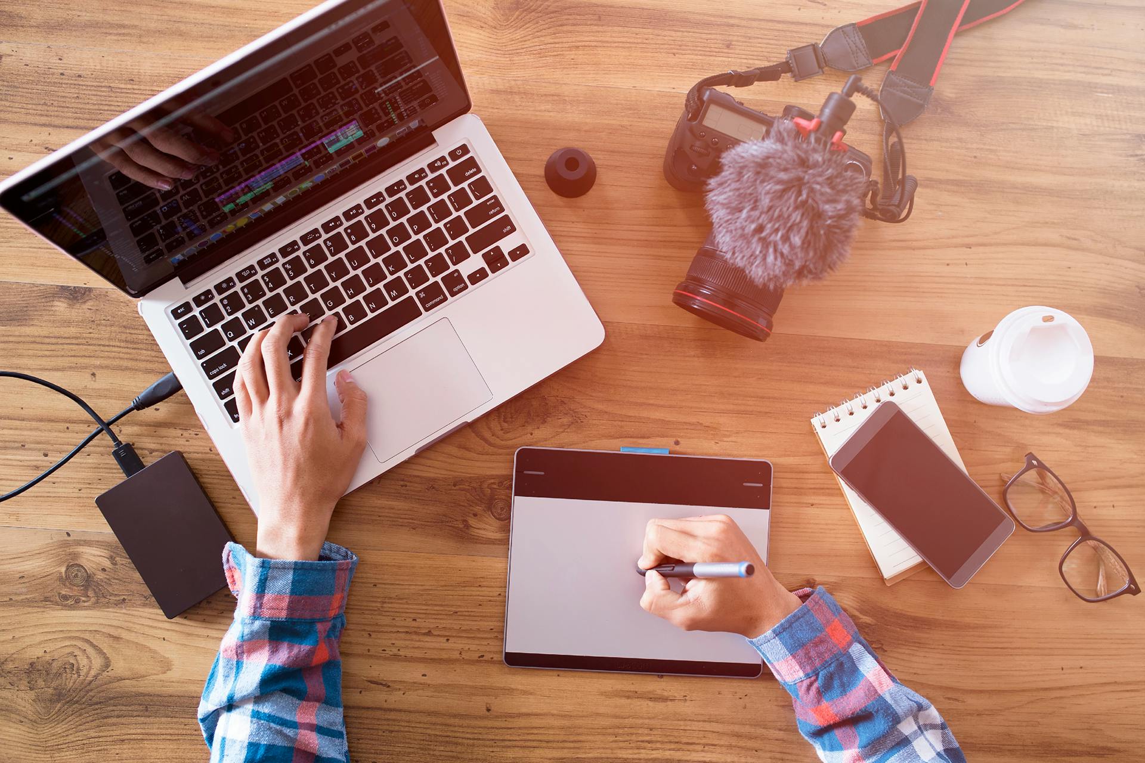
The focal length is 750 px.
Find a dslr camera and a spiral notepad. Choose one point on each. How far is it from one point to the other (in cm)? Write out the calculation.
Dslr camera: at (703, 163), depth ~ 58.6 cm
Spiral notepad: at (843, 430), depth ~ 62.8 cm
Difference in the image plane ~ 24.4 cm
Depth difference = 62.8 - 58.6 = 4.2 cm
Straight-line distance = sqrt(difference in the image plane**2 + depth difference**2) = sqrt(24.4**2 + 4.2**2) = 24.8 cm
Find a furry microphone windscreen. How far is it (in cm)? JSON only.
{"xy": [785, 207], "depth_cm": 47.8}
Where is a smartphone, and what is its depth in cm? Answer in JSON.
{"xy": [922, 494], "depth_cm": 62.1}
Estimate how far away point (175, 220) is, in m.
0.557
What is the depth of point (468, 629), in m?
0.619
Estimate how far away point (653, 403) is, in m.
0.635
